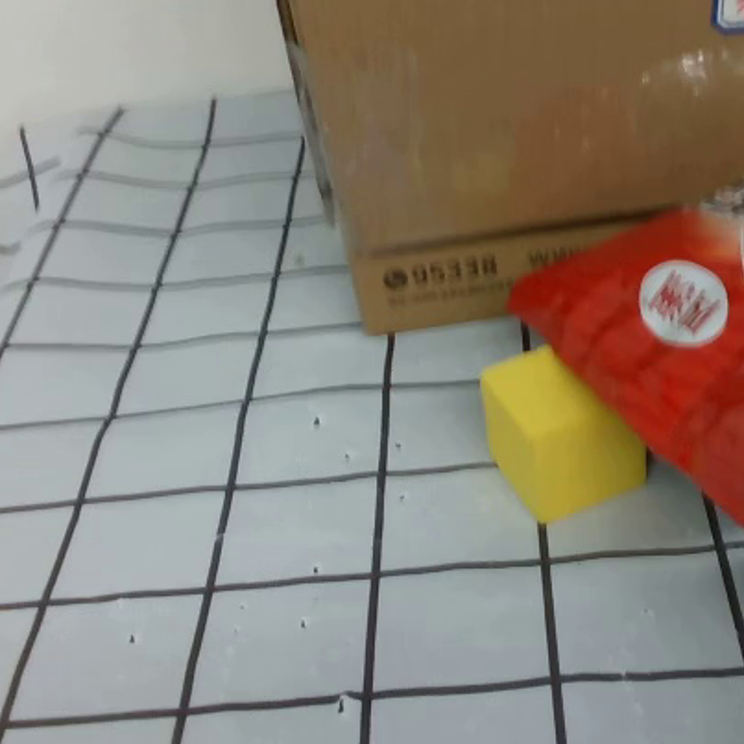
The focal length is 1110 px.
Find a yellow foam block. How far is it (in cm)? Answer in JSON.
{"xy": [560, 436], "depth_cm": 30.8}
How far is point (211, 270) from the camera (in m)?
0.475
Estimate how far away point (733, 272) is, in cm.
27.2
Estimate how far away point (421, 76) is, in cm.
33.3
